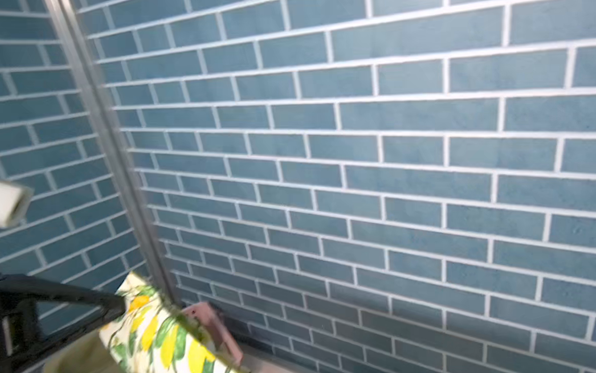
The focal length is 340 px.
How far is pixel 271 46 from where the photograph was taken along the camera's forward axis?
1.726 feet

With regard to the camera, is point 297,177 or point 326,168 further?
point 297,177

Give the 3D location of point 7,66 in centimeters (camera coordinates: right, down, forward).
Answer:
(-47.5, -18.5, 74.4)

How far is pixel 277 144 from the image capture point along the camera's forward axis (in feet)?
1.912

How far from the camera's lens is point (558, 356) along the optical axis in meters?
0.383

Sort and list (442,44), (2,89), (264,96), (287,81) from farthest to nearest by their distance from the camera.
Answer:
(2,89)
(264,96)
(287,81)
(442,44)

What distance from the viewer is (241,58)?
0.568 meters

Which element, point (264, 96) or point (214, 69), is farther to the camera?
point (214, 69)

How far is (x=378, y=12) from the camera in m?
0.412

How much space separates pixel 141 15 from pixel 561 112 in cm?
66.0

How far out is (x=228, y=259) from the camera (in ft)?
2.581

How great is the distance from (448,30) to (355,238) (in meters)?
0.306

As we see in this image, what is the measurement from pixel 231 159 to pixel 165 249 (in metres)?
0.382

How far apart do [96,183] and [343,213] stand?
1.883ft

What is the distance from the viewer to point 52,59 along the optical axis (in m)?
0.790

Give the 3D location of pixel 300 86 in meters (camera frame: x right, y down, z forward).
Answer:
(0.010, -0.130, 0.518)

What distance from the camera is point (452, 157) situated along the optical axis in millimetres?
403

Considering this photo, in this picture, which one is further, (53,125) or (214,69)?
(53,125)

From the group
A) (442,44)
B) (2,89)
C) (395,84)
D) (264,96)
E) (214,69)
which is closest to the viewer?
(442,44)

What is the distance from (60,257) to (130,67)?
38.3 cm

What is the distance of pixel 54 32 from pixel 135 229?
1.266ft

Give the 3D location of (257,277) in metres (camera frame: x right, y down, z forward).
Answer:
(-0.076, 0.180, 0.742)

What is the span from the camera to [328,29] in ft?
1.513
